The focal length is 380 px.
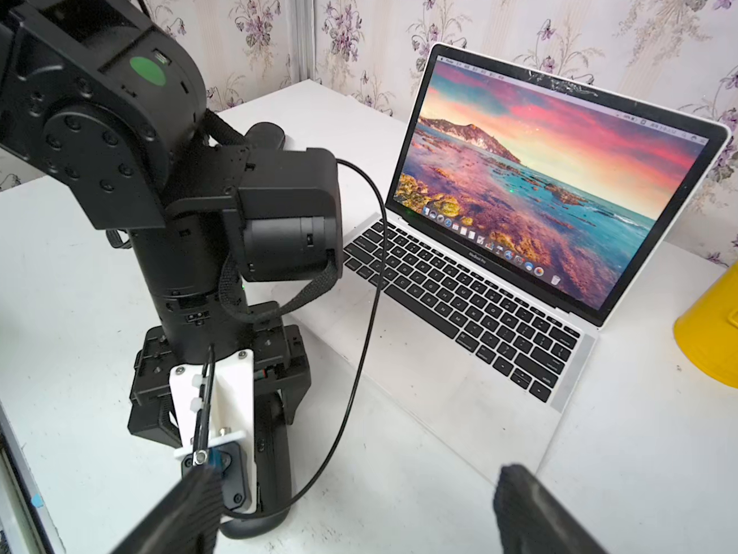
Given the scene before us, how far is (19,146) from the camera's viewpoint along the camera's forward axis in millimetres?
148

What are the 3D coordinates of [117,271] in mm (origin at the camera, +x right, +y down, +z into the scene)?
(-302, -7, 441)

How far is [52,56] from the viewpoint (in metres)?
0.131

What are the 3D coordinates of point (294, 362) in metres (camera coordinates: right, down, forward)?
(-0.054, 0.058, 0.276)

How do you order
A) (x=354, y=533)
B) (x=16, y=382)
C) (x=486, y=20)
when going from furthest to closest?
1. (x=486, y=20)
2. (x=16, y=382)
3. (x=354, y=533)

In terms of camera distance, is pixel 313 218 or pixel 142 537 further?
pixel 313 218

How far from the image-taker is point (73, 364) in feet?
1.177

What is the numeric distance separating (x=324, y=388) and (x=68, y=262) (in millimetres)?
353

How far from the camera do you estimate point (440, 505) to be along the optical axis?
30.7 centimetres

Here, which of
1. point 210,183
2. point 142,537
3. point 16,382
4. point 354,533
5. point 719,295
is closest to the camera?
point 142,537

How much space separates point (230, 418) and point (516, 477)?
184mm

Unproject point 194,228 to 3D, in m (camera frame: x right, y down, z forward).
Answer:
(-0.089, -0.023, 0.190)

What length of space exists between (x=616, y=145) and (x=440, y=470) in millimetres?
325

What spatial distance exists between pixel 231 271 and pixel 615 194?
1.214 ft

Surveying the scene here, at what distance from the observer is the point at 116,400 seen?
1.113 ft

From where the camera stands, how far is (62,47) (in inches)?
5.16

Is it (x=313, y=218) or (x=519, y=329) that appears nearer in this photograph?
(x=313, y=218)

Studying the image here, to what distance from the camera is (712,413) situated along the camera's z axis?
1.249ft

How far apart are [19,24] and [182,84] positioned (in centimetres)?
5.7

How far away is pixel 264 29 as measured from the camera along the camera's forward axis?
0.788m

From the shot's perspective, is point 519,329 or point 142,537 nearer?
point 142,537

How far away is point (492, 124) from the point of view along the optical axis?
43.7 cm

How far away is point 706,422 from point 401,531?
30.5 centimetres
